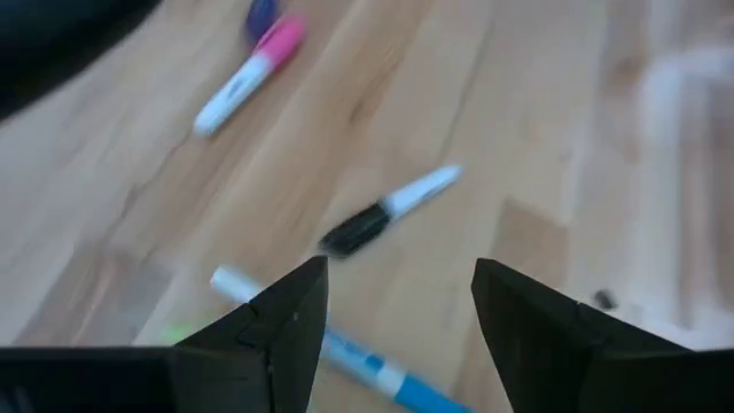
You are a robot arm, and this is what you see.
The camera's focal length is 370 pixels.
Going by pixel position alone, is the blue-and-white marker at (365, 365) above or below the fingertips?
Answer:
below
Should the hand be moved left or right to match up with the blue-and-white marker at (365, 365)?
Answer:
left
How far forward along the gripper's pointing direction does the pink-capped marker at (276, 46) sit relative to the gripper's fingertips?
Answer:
4.6 inches
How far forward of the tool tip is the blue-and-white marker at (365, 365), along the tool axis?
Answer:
1.0 inches
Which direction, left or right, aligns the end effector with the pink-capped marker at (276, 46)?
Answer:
left
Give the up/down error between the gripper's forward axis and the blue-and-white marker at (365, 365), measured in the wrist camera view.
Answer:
2.2 inches down
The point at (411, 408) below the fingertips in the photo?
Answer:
yes
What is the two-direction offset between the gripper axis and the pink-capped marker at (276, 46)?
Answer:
2.4 inches left, 2.8 inches up
